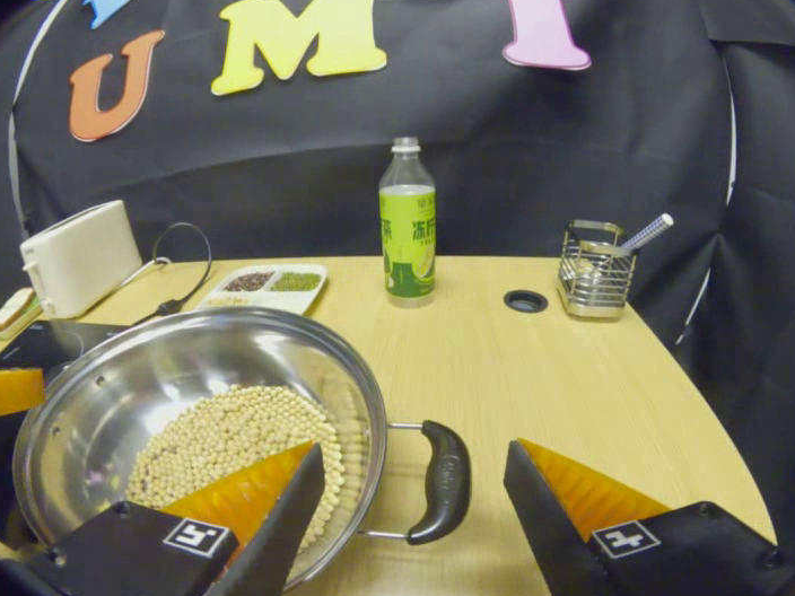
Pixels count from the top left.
To grasp the green bottle at (407, 224), what opening width is needed? No need to be exact. Don't use digits. -> Six centimetres.
Tell me the distance between the camera and the green bottle at (407, 224). No need to be exact. Don't use digits. -> Thirty-eight centimetres.
